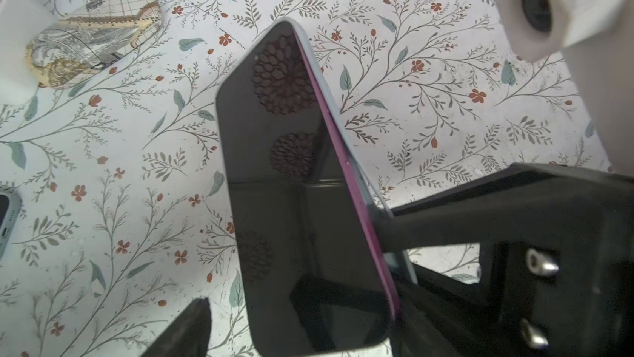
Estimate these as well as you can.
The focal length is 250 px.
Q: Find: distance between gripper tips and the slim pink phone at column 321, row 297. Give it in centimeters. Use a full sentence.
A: The slim pink phone at column 321, row 297 lies roughly 1.1 centimeters from the fingertips.
